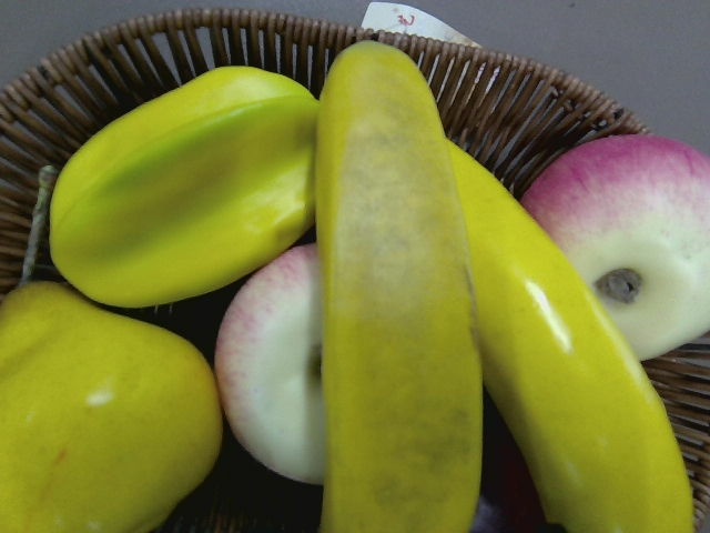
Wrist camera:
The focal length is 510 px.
the depth at the paper tag at column 413, row 20, in cm? Roughly 24.0 cm.
What's the distance between the basket at column 166, row 43 and the paper tag at column 413, row 20, in cm? Roughly 11.5 cm.
Need depth of the basket at column 166, row 43 from the camera. Measure in cm. Roughly 18.5 cm.
Please tell me the depth of the apple at column 273, row 389 as seen from the camera. Measure in cm. Roughly 14.5 cm.
The spot at column 80, row 443 to the apple at column 273, row 389, how far, in cm? Roughly 5.0 cm.
From the camera's point of view, is the spot at column 537, row 84 or the spot at column 649, row 446 farther away? The spot at column 537, row 84.
